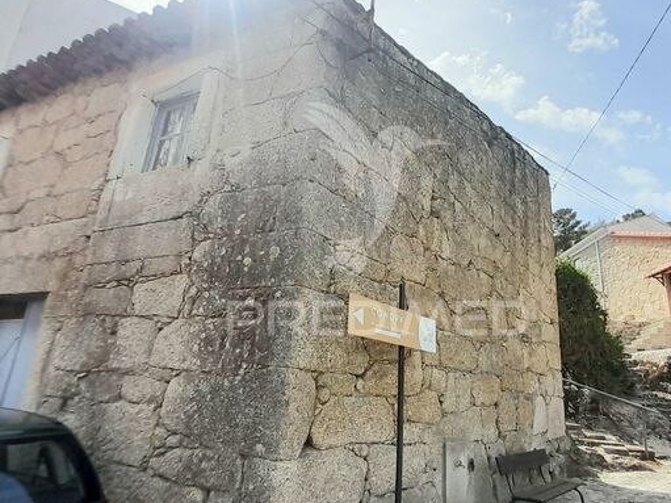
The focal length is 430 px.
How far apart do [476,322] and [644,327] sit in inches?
586

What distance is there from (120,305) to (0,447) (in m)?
1.14

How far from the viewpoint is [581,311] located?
28.9 feet

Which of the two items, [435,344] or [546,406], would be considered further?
[546,406]

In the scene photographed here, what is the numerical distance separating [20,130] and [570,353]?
380 inches

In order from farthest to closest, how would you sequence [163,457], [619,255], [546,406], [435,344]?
[619,255] > [546,406] > [435,344] > [163,457]

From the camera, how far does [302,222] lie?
7.96 ft

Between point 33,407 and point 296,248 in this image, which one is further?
point 33,407

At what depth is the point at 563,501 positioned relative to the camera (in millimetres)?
4337

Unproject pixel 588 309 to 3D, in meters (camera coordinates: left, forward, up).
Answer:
(-5.60, 8.87, -1.27)

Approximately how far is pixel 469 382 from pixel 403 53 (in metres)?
2.80

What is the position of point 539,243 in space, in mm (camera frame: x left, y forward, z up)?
(-2614, 5238, 101)

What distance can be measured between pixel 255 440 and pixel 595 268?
20078 mm

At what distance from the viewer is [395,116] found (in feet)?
11.0

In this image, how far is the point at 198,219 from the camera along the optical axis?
9.53ft

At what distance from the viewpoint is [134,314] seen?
2970 mm

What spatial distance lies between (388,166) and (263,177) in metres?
0.97

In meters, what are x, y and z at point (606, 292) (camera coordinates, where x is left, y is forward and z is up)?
(-11.65, 17.24, -1.74)

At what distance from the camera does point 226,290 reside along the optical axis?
2575mm

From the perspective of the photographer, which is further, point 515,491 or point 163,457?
point 515,491

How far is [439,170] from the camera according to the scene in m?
3.65

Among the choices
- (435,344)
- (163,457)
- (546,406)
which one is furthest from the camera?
(546,406)

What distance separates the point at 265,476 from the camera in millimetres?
2055
